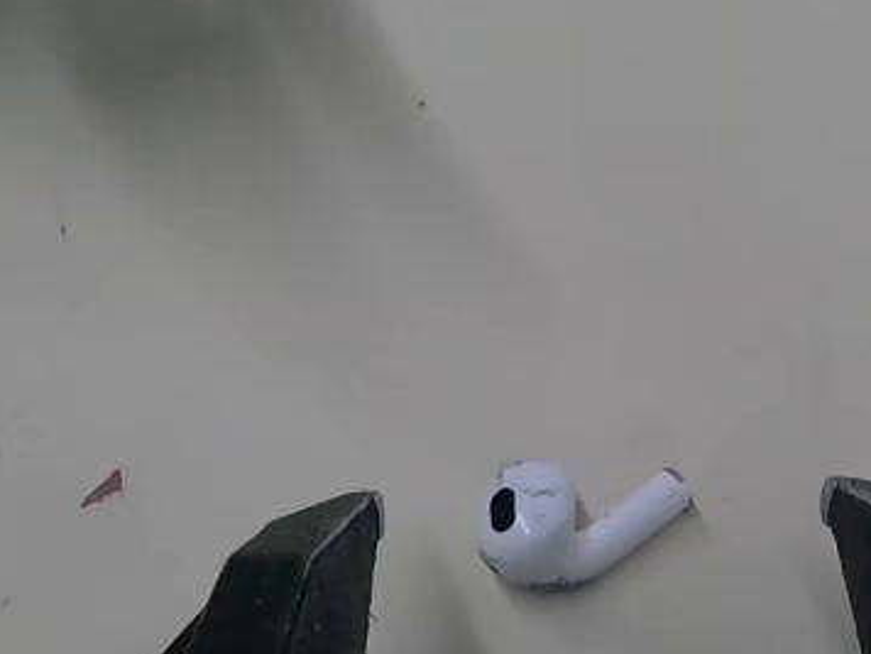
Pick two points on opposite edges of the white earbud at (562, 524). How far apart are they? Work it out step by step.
True size ≈ 2.7 cm
Opposite edges: (478, 524), (669, 524)
Size in the image = 669 − 478 = 191 px
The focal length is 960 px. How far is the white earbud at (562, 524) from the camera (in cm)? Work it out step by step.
Distance from the camera = focal length × true size / size in the image = 960 × 2.7 / 191 = 13.6 cm
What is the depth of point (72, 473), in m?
0.14
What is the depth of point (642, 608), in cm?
13.3
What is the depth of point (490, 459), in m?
0.14
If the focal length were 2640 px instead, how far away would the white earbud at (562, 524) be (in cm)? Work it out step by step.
Distance from the camera = focal length × true size / size in the image = 2640 × 2.7 / 191 = 37.3 cm
